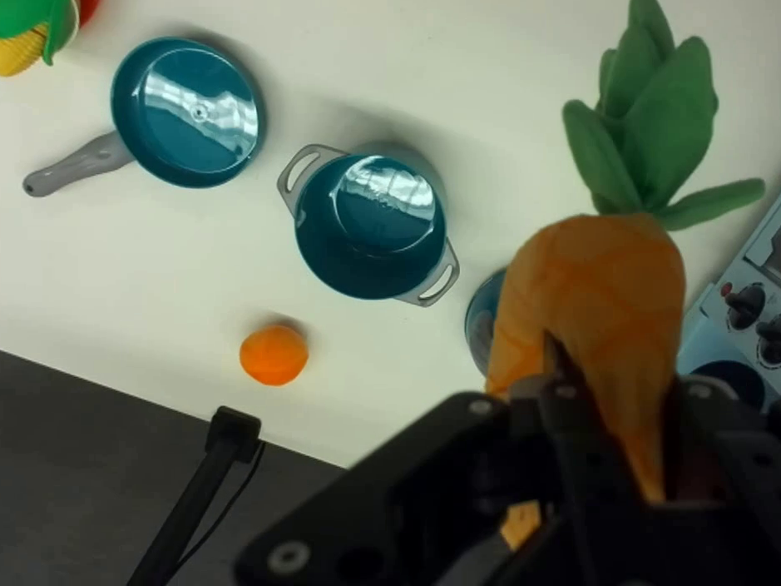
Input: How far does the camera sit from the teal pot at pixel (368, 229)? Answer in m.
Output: 0.529 metres, roughly.
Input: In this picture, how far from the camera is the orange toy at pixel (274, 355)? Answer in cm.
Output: Maybe 54.4 centimetres.
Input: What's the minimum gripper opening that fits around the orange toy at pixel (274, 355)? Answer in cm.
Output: It's about 6.1 centimetres across.
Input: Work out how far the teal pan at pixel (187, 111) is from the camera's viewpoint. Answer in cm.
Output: 48.6 centimetres, roughly.
